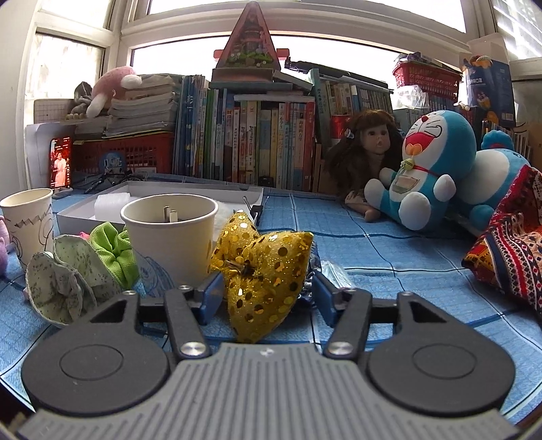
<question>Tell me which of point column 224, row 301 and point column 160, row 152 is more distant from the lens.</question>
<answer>Point column 160, row 152</answer>
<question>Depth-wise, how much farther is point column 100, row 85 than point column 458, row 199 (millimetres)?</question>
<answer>149 mm</answer>
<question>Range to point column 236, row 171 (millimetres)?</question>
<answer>647 mm</answer>
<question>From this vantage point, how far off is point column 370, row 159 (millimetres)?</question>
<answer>499 mm</answer>
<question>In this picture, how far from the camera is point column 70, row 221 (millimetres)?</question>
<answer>272 mm</answer>
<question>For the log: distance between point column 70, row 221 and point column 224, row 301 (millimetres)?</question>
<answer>256 mm</answer>
